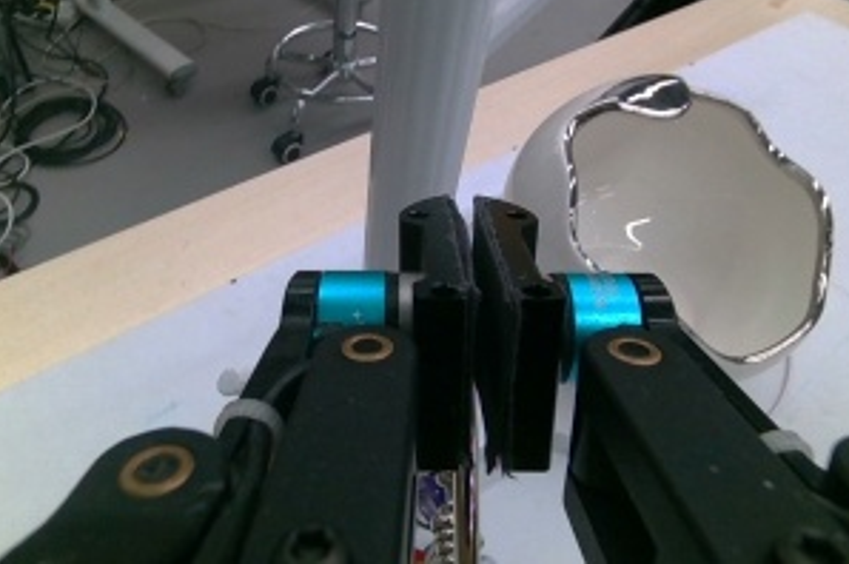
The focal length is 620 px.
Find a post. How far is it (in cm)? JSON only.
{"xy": [434, 38], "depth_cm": 10.8}
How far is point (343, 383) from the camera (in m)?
0.065
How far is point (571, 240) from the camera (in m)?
0.221
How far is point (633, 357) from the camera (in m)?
0.071
